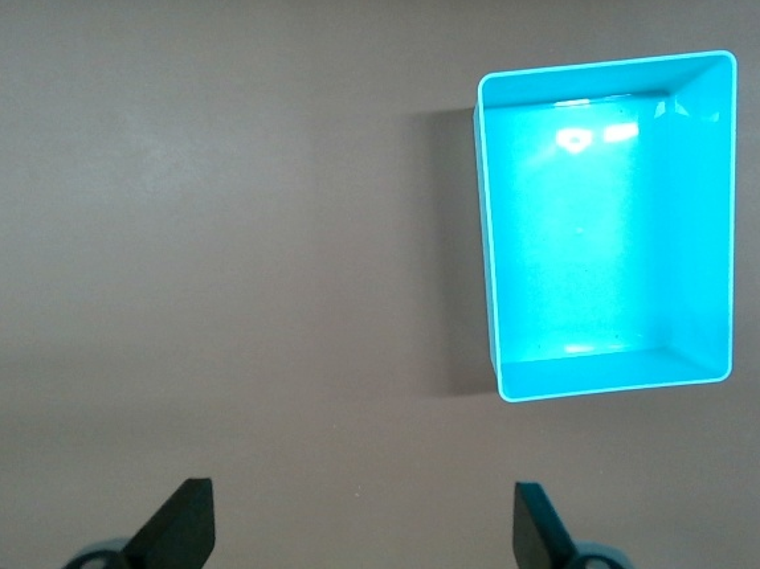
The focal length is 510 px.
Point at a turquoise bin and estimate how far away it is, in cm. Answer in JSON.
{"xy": [607, 158], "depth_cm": 58.2}
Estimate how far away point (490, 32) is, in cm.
55.7
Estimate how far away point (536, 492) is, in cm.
13.8
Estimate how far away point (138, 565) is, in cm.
11.2
